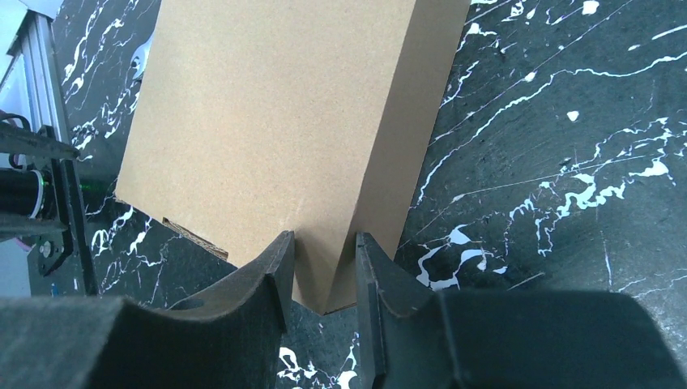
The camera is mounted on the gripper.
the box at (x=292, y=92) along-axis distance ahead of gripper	55mm
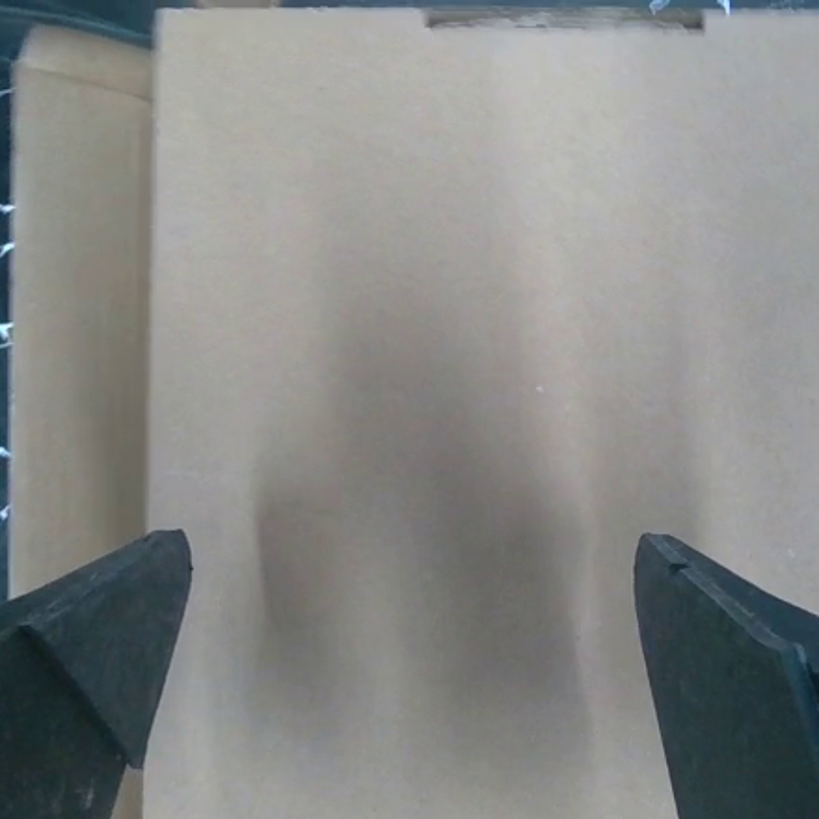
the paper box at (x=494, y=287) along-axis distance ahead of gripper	58mm
